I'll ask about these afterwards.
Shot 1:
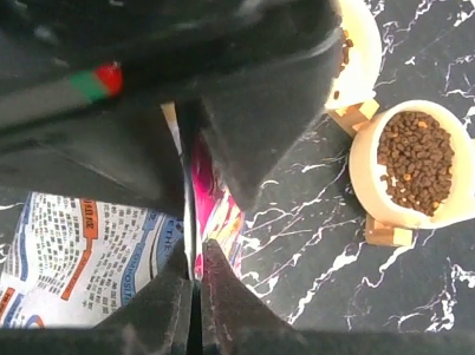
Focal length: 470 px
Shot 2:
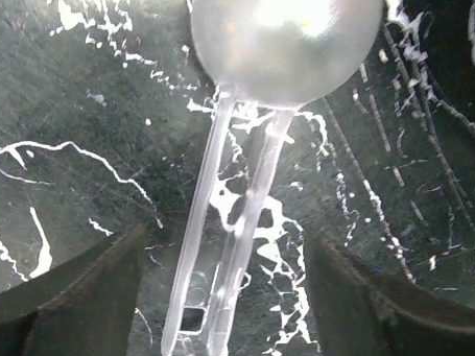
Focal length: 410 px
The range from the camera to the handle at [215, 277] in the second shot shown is 185 mm.
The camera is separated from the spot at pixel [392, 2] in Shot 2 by 162 mm.
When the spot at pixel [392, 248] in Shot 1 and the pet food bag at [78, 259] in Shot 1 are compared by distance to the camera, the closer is the pet food bag at [78, 259] in Shot 1.
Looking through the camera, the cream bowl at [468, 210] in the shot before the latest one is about 464 mm away.
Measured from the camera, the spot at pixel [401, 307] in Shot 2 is 78 mm away.
